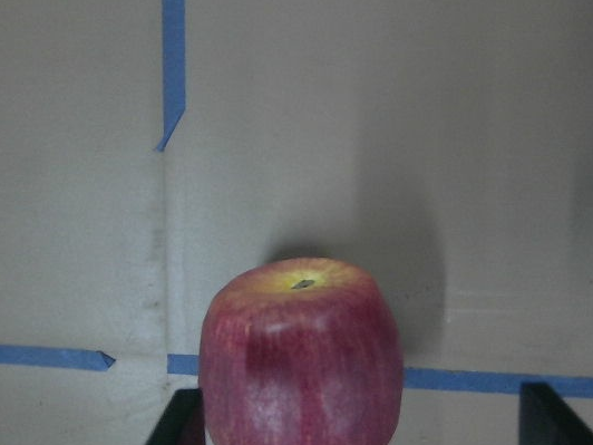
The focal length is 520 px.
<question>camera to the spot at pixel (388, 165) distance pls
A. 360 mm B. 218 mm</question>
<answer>B.</answer>
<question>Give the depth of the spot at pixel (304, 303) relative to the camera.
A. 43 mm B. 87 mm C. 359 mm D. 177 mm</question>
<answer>D.</answer>
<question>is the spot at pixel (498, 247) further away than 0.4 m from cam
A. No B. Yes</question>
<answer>A.</answer>
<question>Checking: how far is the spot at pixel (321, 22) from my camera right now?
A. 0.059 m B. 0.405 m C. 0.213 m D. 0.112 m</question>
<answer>C.</answer>
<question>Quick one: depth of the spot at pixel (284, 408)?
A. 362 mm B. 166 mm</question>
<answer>B.</answer>
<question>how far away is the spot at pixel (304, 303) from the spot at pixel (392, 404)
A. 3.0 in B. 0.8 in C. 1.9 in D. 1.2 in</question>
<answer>C.</answer>
